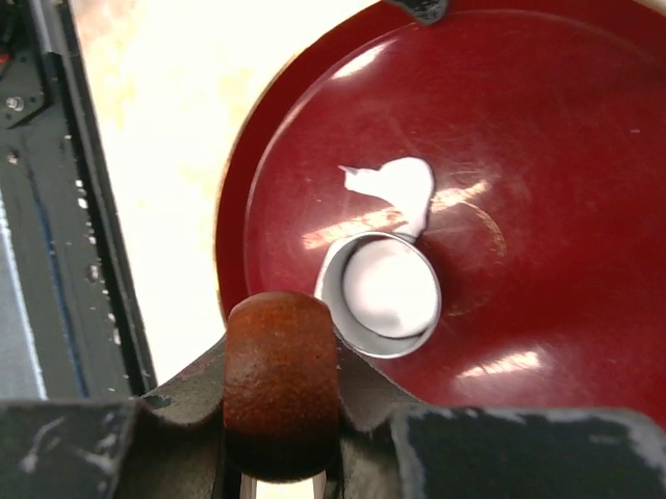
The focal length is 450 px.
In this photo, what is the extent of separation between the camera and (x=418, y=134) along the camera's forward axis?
0.273 metres

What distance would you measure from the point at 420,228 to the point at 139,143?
24.4cm

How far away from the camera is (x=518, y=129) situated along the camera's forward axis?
25.3 cm

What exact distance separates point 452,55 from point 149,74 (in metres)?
0.239

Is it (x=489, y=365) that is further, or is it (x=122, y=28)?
(x=122, y=28)

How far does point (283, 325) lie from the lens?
0.266ft

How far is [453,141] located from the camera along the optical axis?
26.6 cm

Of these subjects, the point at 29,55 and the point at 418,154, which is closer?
the point at 418,154

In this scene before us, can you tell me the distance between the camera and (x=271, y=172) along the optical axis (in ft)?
1.014

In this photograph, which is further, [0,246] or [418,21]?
[0,246]

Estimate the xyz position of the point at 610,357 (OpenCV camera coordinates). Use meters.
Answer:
(0.144, 0.056, 0.244)

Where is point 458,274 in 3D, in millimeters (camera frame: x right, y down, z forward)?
(73, 15, 270)

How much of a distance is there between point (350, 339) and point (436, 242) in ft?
0.260

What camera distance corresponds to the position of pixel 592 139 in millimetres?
240

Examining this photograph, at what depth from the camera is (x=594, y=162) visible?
0.240 m

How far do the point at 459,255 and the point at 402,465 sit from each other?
0.245 m

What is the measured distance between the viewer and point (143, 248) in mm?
371
